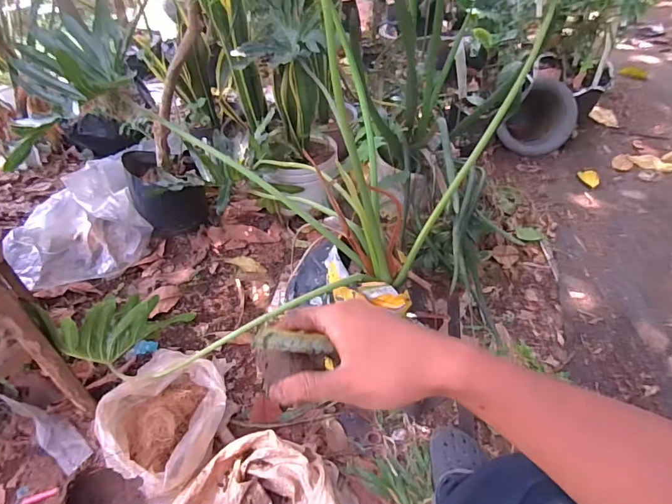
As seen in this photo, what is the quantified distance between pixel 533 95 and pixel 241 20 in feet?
3.44

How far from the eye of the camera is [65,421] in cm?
87.7

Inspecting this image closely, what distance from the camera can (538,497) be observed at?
35.3 centimetres

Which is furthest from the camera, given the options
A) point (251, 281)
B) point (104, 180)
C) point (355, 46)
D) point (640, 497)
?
point (355, 46)

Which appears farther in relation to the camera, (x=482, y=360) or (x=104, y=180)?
(x=104, y=180)

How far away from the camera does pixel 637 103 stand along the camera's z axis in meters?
1.91

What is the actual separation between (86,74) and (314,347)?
28.98 inches

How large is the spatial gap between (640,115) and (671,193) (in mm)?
576

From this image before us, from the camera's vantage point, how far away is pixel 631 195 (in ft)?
4.71

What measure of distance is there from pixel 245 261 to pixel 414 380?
3.273 feet

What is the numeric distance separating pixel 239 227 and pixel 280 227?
129mm

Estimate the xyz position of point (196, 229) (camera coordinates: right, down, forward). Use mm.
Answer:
(-437, -69, 1340)

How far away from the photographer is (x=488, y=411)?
0.30 meters

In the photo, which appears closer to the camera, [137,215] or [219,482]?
[219,482]

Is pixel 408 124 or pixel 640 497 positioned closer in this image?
pixel 640 497

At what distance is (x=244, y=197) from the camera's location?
1.45 meters

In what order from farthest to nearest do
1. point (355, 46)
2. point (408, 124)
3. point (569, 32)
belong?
point (355, 46)
point (569, 32)
point (408, 124)

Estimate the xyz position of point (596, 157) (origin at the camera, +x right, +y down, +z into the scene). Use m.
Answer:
(0.950, -0.346, 1.626)

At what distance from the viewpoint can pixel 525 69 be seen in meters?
0.62

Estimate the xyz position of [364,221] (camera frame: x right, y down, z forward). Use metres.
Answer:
(0.046, -0.049, 0.709)

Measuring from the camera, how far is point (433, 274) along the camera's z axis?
1.03 metres

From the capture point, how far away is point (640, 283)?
113.7cm

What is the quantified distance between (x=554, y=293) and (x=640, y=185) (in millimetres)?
647
